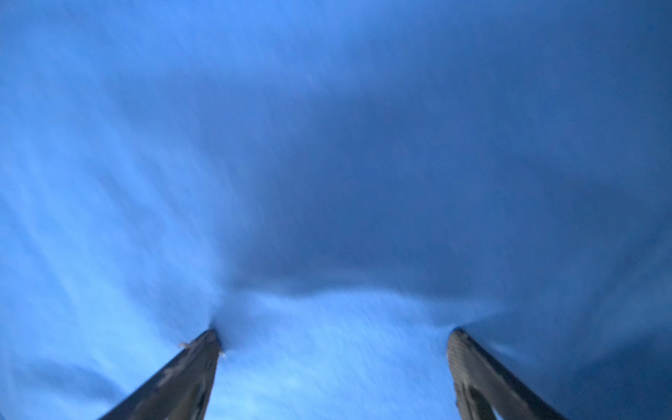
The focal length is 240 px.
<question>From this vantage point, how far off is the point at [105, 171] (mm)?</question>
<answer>75 millimeters</answer>
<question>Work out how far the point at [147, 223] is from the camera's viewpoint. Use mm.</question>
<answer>83 millimeters</answer>
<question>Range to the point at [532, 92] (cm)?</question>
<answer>6.7 centimeters</answer>
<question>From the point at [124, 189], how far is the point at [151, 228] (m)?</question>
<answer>0.015 meters</answer>
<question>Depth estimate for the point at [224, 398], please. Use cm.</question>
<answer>11.4 centimeters</answer>
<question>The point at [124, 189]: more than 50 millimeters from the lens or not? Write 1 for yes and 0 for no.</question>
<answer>1</answer>
